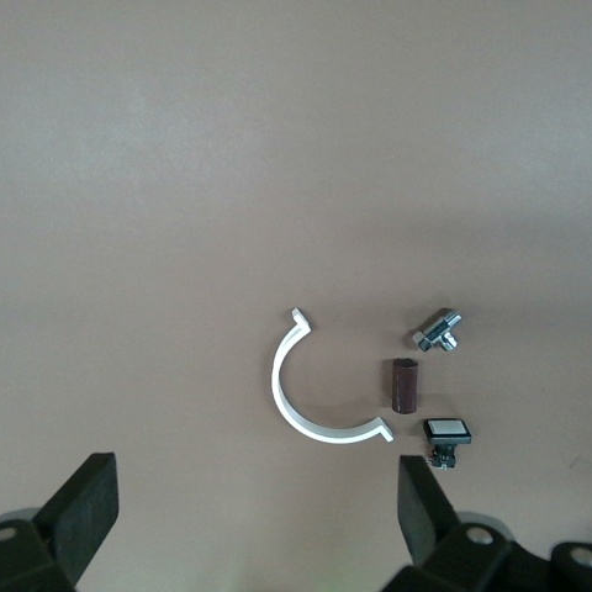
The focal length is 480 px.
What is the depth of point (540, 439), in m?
0.603
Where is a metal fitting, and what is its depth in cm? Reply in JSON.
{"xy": [435, 333], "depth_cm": 54.9}
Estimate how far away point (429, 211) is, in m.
0.537
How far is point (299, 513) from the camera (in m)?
0.637
